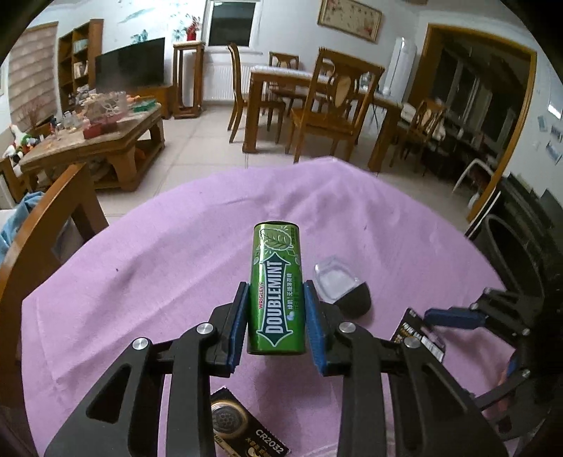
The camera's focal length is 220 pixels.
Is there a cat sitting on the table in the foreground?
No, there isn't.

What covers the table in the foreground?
The table is covered with a plain light purple cloth.

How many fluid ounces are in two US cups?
Two US cups hold 16 US fluid ounces.

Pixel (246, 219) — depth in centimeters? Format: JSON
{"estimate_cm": 20.2}

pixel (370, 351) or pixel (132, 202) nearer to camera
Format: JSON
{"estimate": "pixel (370, 351)"}

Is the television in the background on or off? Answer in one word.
Off

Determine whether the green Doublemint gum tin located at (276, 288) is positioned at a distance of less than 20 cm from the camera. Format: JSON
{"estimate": true}

